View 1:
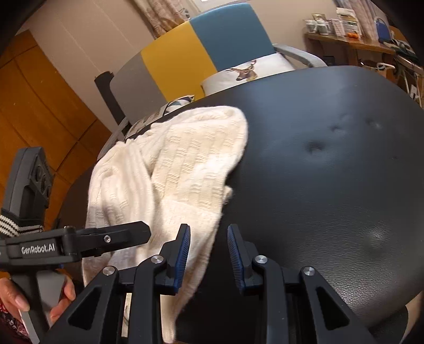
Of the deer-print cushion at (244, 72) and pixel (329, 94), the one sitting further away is the deer-print cushion at (244, 72).
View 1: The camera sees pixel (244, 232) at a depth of 15 cm.
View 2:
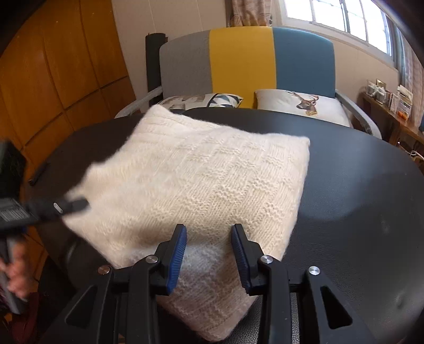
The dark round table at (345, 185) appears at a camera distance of 20 cm.
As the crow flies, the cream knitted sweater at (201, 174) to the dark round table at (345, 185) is 24 cm.
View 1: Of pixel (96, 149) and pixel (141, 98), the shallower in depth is pixel (141, 98).
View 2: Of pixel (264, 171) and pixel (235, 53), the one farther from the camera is pixel (235, 53).
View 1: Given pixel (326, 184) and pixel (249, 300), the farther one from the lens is pixel (326, 184).
